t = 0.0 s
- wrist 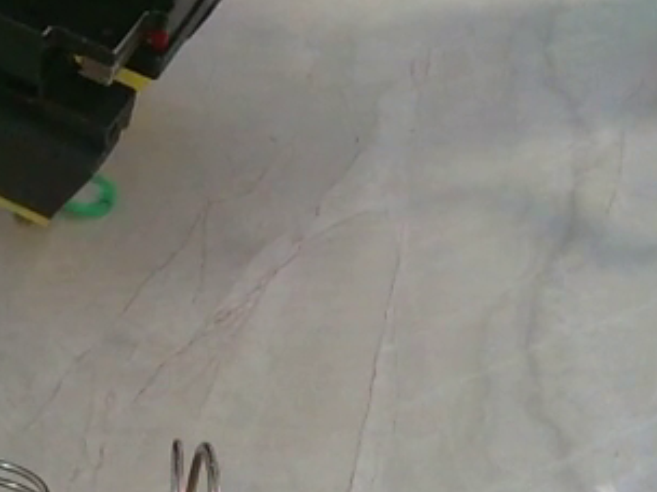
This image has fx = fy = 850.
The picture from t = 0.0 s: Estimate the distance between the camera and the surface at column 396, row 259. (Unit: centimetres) 29.9
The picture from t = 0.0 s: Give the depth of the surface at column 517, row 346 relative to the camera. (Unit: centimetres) 28.3
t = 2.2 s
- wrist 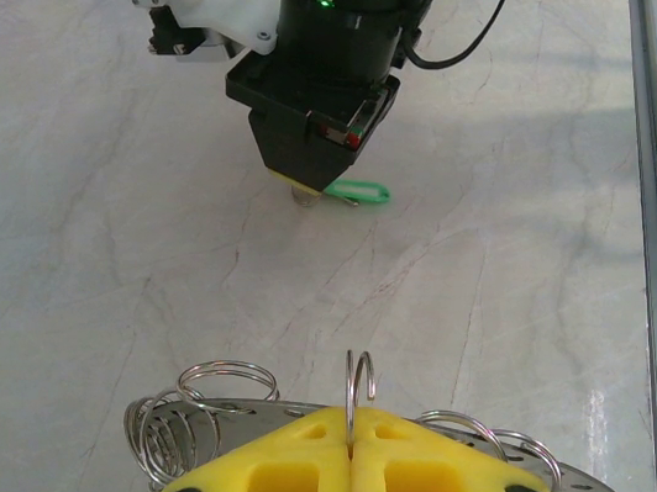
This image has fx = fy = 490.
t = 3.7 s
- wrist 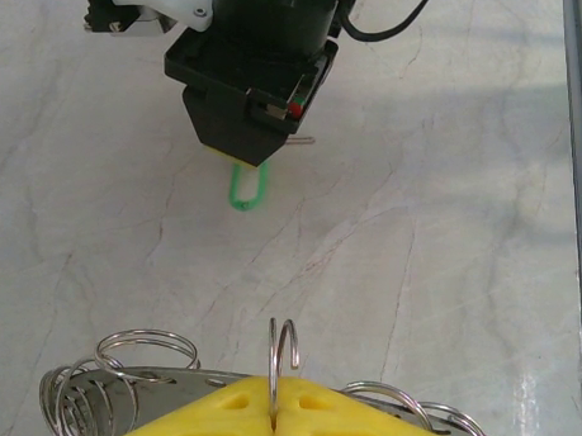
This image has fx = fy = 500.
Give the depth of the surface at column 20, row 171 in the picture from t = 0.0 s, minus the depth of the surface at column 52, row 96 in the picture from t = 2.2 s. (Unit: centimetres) -16.9
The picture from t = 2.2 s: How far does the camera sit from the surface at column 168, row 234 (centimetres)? 31.3
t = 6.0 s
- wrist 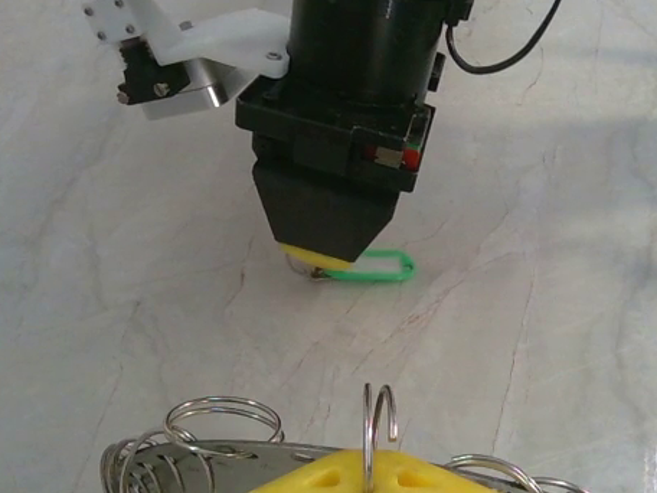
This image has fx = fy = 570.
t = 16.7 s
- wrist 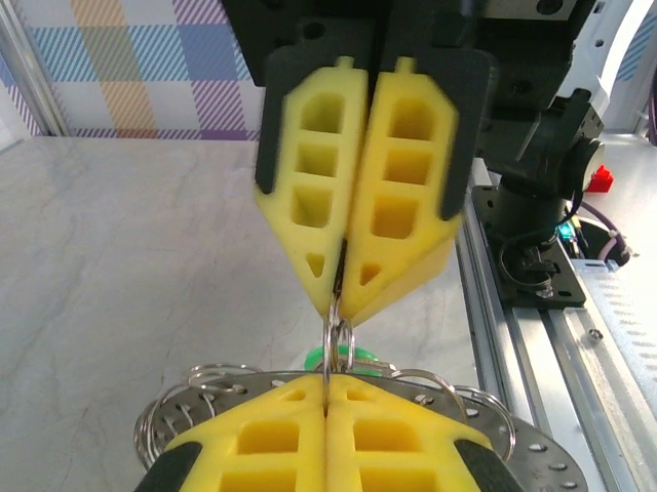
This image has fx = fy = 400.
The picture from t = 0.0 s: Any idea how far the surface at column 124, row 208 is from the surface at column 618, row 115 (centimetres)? 19.4
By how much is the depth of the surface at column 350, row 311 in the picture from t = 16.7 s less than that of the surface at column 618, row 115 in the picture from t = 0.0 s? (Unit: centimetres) 25.5
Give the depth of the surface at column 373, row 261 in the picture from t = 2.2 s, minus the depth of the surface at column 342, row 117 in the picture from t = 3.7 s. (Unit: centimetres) -6.8
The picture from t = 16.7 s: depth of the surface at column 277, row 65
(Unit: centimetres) 10.2
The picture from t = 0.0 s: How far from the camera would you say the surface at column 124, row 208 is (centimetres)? 30.1
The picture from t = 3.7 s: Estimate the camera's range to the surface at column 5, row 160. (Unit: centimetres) 33.1
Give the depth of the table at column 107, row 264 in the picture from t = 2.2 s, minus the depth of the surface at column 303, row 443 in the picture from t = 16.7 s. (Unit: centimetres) 23.7
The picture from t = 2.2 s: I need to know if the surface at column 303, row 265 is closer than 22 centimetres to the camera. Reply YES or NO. NO
